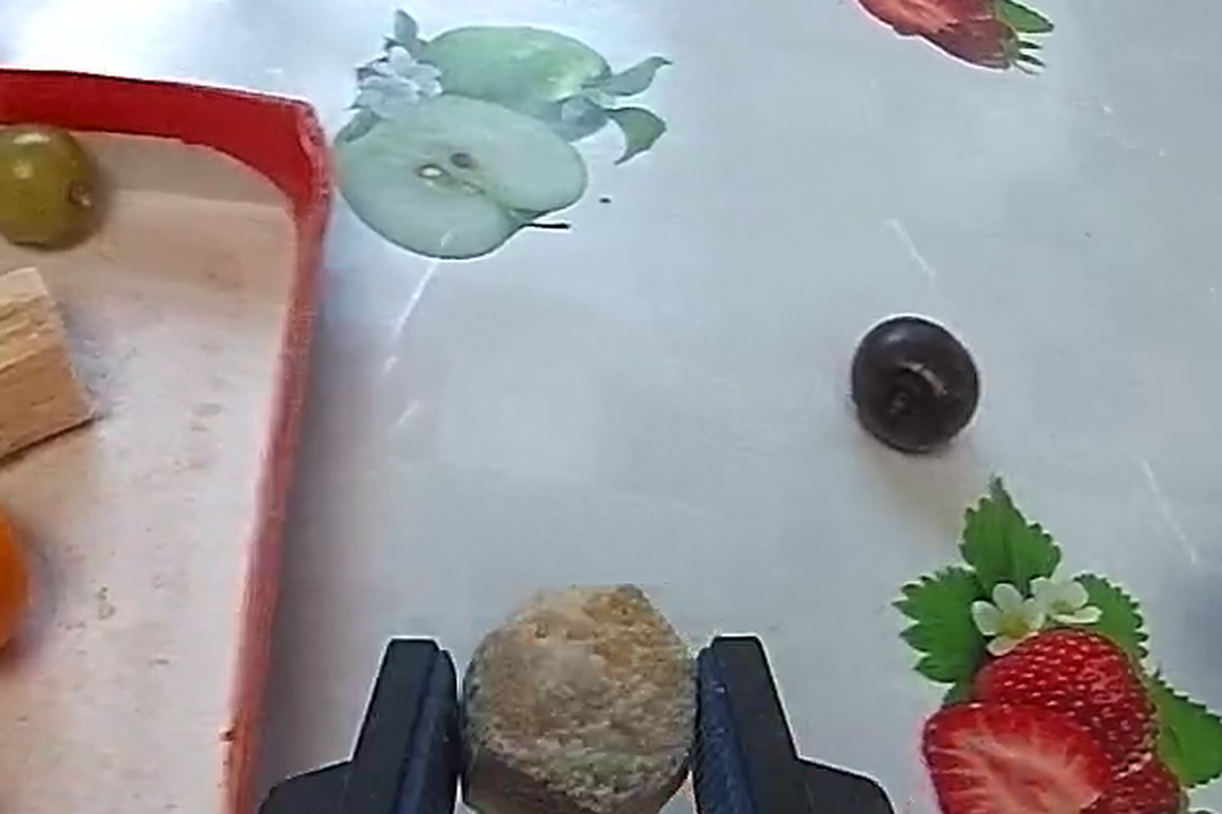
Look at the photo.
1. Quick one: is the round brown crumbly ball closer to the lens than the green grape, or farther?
closer
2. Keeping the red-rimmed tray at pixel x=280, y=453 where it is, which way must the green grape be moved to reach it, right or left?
right
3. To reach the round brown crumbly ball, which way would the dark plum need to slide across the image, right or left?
left
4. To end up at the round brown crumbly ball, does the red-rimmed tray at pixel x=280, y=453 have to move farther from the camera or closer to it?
closer
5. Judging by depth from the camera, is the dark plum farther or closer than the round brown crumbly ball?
farther
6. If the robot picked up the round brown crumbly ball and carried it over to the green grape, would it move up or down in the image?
up
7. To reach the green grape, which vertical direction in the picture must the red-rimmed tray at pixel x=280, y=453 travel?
up
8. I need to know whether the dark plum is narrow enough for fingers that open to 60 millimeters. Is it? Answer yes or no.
yes
